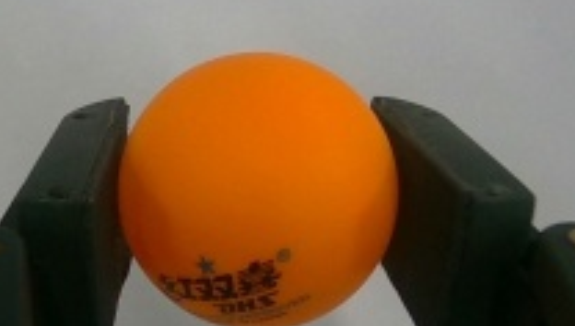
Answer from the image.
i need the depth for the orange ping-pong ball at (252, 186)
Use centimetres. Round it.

8 cm

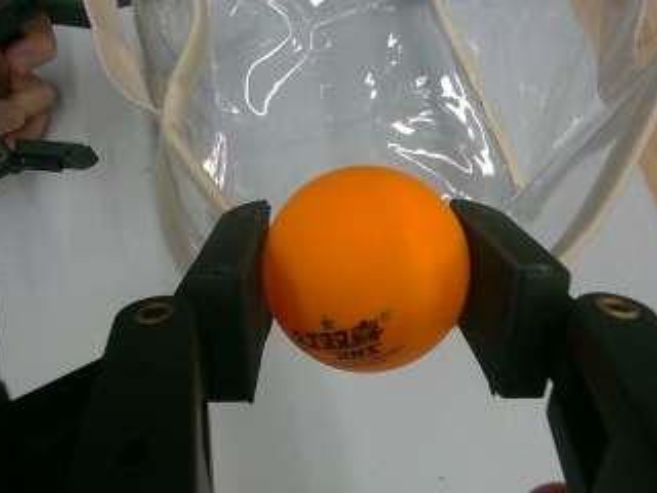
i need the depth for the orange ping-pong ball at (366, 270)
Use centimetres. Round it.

8 cm

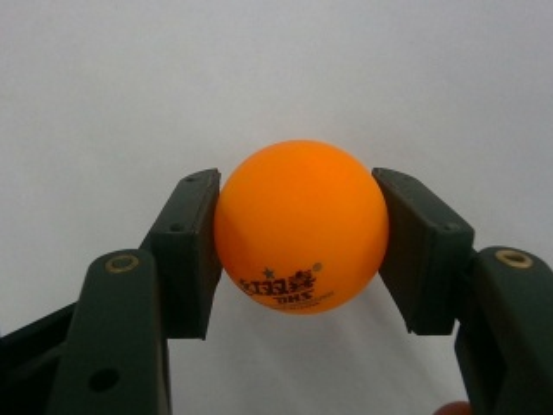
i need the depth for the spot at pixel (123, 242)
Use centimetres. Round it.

14 cm

